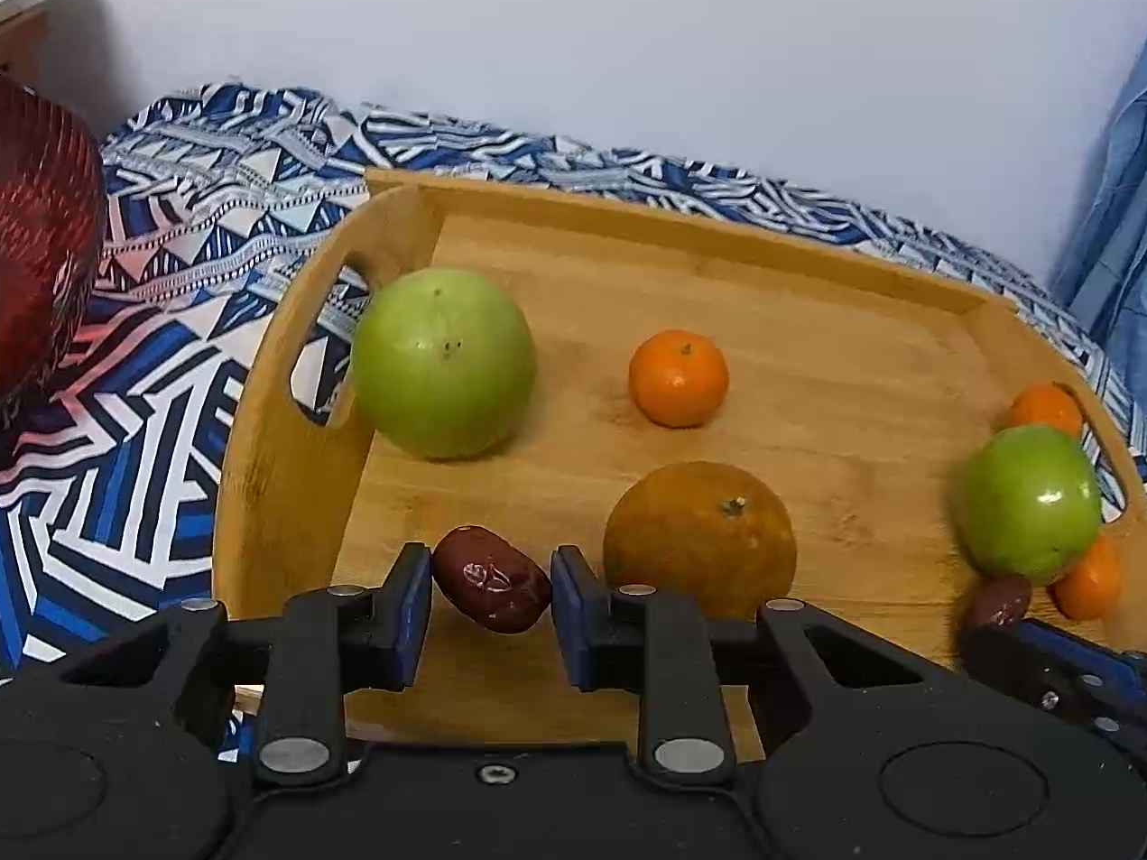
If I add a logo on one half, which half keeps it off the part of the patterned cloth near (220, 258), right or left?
right

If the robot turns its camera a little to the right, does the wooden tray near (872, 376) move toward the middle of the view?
yes

